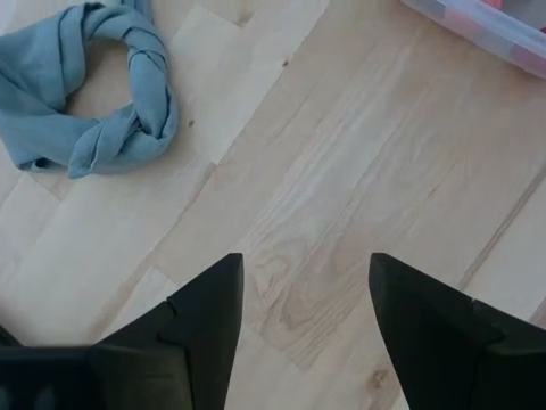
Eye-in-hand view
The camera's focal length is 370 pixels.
Along the gripper's forward direction, how far do the fingertips have left to the grey-blue cloth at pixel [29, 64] in cm? Round it. Write numbers in words. -> Twenty-one centimetres
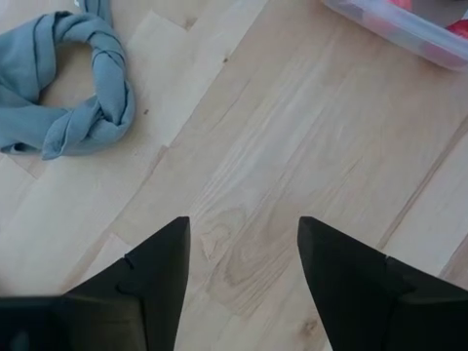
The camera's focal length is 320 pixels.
Along the gripper's forward direction, how far do the fingertips have left to the container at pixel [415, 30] in cm? Round it. Write numbers in words. -> Thirteen centimetres
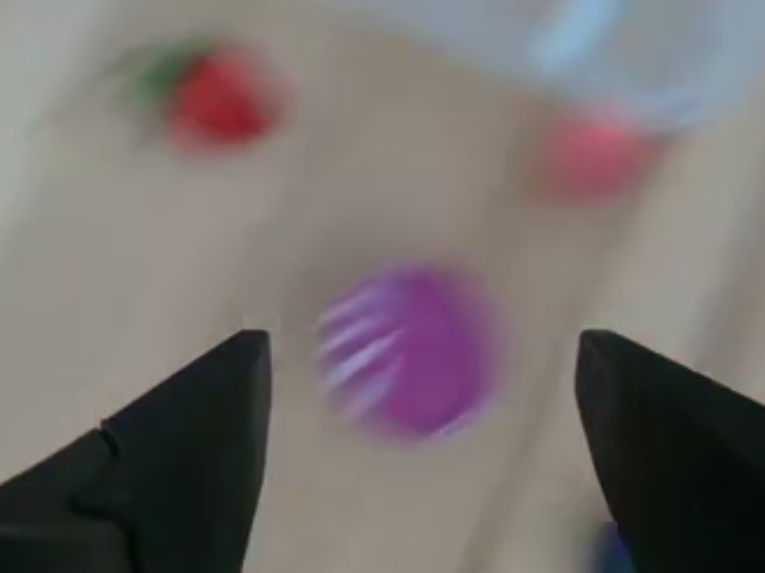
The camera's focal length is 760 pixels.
Along the gripper's forward direction, how far do the fingertips have left to the small red strawberry at pixel [207, 87] in cm? Round it. Write numbers in words. -> Fifteen centimetres
